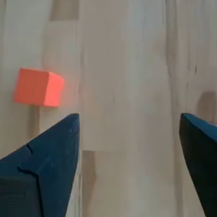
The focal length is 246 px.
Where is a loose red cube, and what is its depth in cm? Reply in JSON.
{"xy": [38, 87], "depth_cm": 20.7}
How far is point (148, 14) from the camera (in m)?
0.23
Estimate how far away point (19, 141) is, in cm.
23.6
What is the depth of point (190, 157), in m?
0.09
